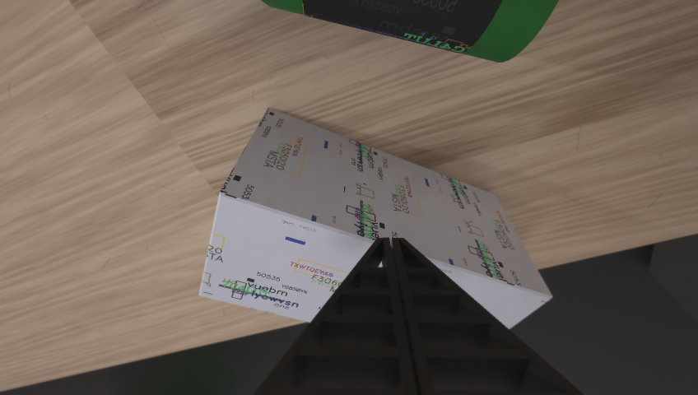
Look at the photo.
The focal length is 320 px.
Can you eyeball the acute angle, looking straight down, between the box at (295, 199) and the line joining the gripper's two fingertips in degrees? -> 23
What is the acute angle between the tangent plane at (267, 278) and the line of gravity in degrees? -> 90
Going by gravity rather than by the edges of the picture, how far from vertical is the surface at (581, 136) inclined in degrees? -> 90
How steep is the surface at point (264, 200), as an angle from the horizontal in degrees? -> 90
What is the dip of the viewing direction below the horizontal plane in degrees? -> 52
